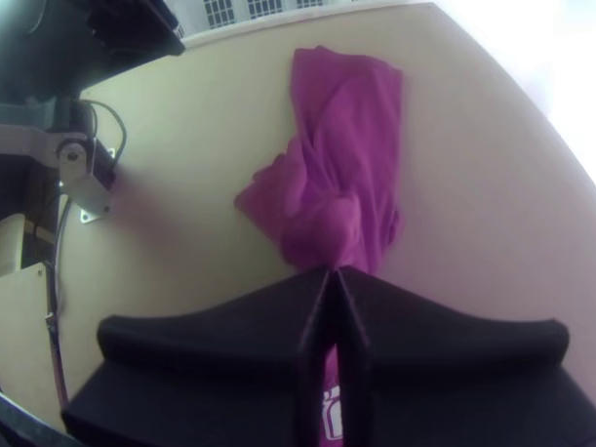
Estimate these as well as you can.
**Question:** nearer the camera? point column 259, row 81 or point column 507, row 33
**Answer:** point column 259, row 81

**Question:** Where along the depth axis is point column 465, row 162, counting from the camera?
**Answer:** 38.1 centimetres

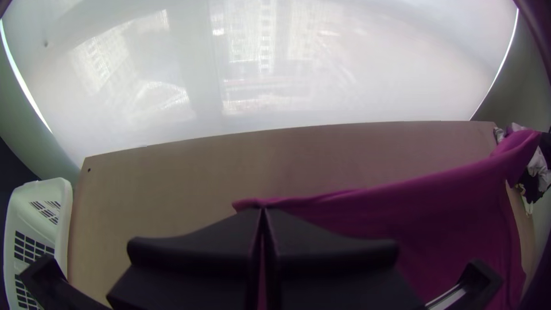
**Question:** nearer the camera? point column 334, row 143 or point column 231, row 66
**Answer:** point column 334, row 143

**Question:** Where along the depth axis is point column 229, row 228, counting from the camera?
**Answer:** 6.6 centimetres

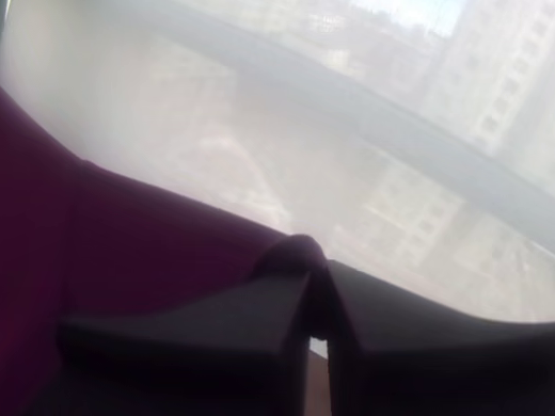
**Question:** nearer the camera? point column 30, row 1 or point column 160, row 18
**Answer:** point column 160, row 18

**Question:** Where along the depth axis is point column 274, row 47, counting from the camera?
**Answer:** 48.1 centimetres

